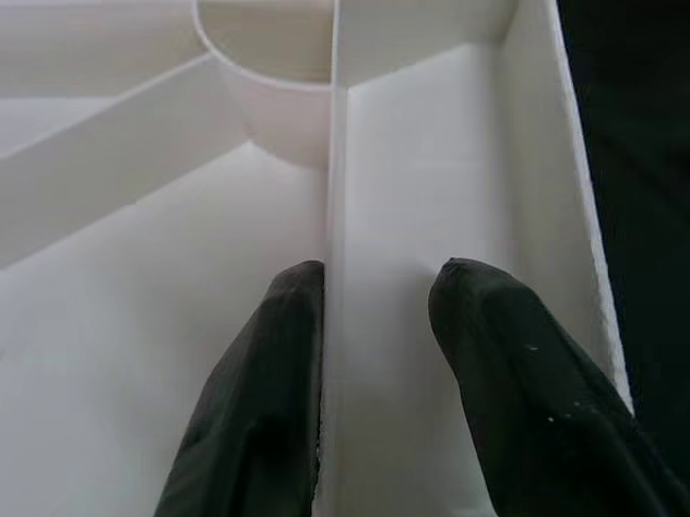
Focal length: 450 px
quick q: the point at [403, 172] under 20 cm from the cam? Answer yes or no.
yes
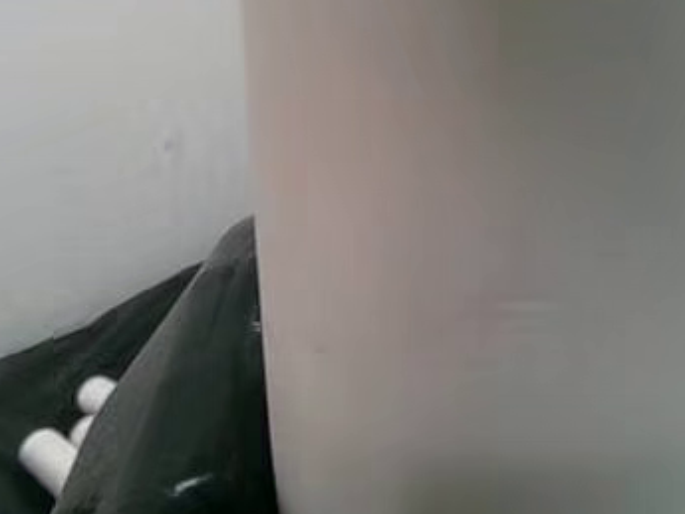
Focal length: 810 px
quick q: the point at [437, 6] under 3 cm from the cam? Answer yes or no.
no
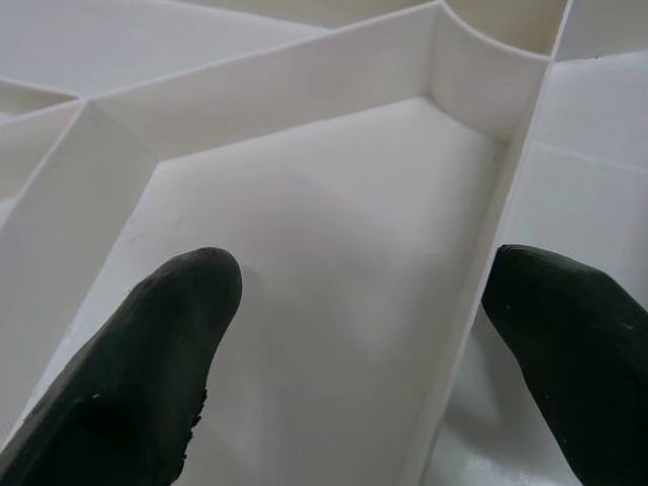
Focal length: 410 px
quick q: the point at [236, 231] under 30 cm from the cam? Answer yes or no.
yes
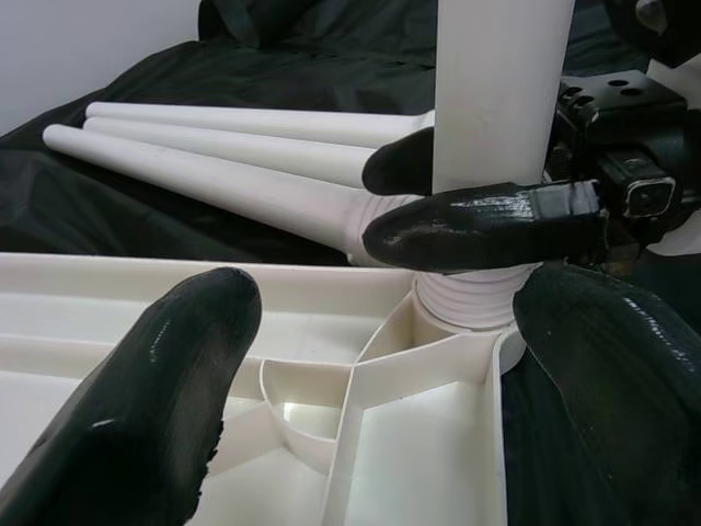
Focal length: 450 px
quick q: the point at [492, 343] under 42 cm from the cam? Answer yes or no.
yes
